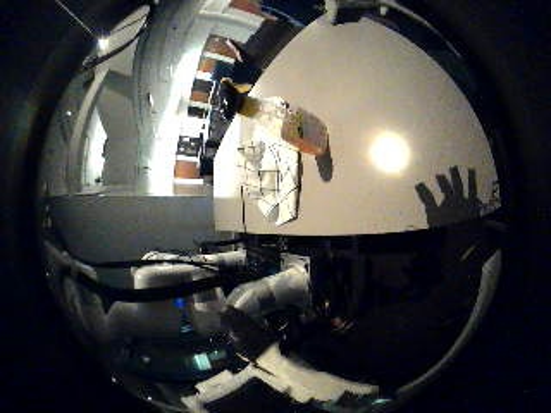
Prompt: does the surface at (238, 302) sit further than 400 mm away from the lens
Response: nope

Prompt: Would you say the white patterned cloth near (271, 183) or the white wall near (185, 129) is farther from the camera?
Response: the white wall

Prompt: What distance is the surface at (176, 172) from the camera at?
Response: 3955 mm

Prompt: Camera distance of the surface at (259, 166)?
Response: 436 mm

